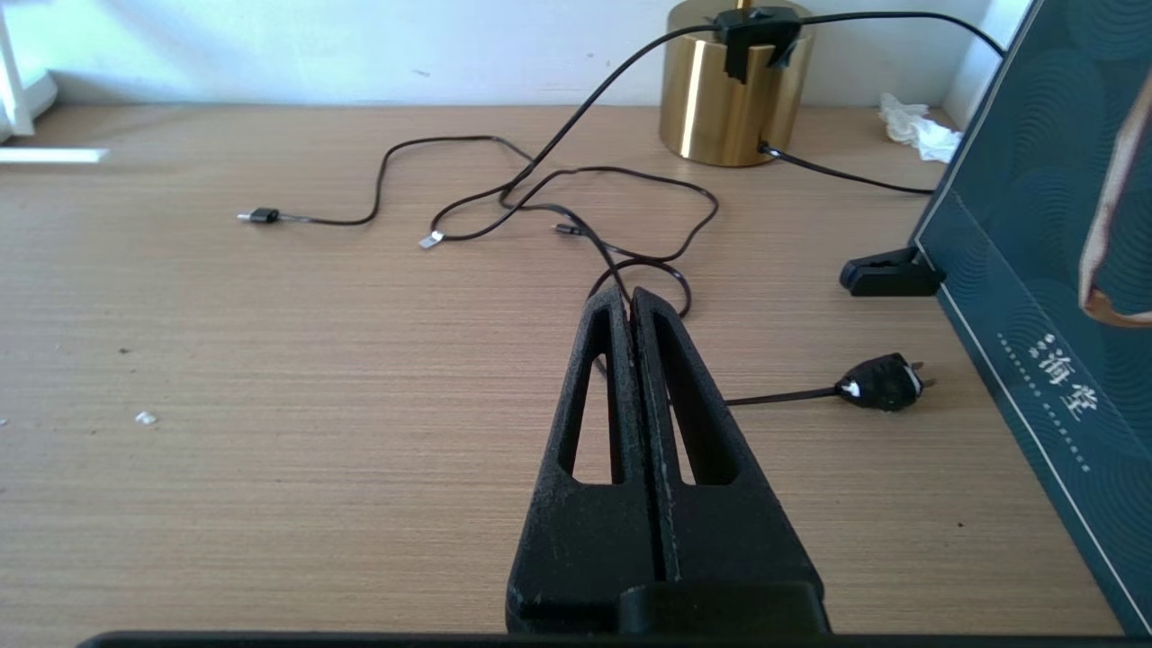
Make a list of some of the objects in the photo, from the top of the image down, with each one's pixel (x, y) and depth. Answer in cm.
1. black plastic clip: [740, 30]; 42.2 cm
2. gold metal lamp base: [708, 116]; 48.0 cm
3. crumpled white tissue: [908, 124]; 52.5 cm
4. dark teal box: [1039, 225]; 31.6 cm
5. black plastic clip: [904, 272]; 39.8 cm
6. black power plug: [888, 382]; 34.2 cm

